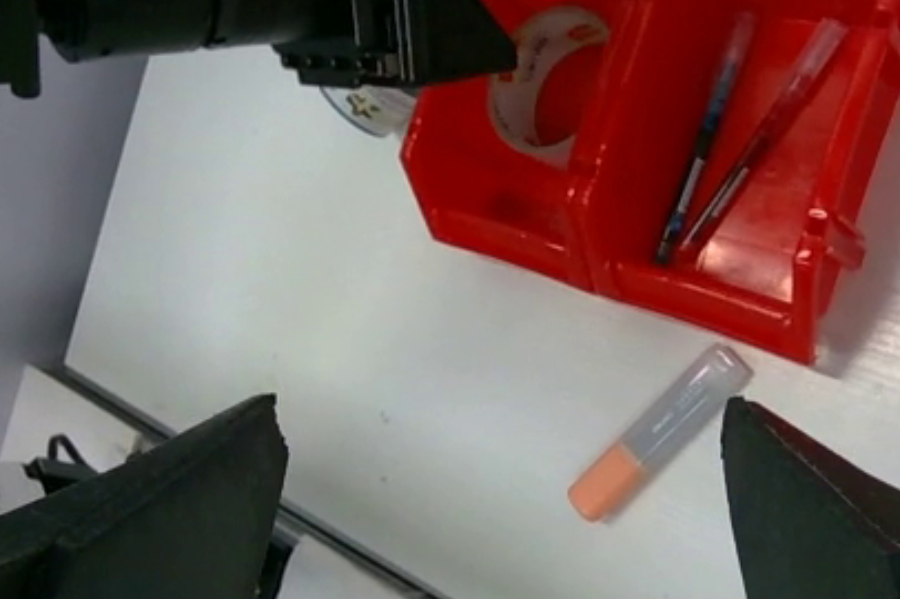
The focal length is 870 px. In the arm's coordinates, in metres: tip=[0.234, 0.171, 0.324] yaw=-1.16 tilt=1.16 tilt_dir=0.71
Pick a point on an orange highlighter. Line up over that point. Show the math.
Orange highlighter: pixel (719, 378)
Where the gripper would land: (895, 458)
Gap right in the image ≈ -0.081 m
Gap up in the image ≈ 0.041 m
Image right, in the arm's axes = (cos(yaw), sin(yaw)) = (cos(-1.16), sin(-1.16)) = (0.399, -0.917)
Image up, in the arm's axes = (-sin(yaw), cos(yaw)) = (0.917, 0.399)
Move = gap right * image right + gap up * image up = -0.081 * (0.399, -0.917) + 0.041 * (0.917, 0.399) = (0.005, 0.091) m
New position = tip + move = (0.234, 0.171) + (0.005, 0.091) = (0.239, 0.262) m
Distance to move = sqrt(0.005^2 + 0.091^2) = 0.091 m
Lined up before moving (within 0.02 m)? 0.091 >= 0.02, so no
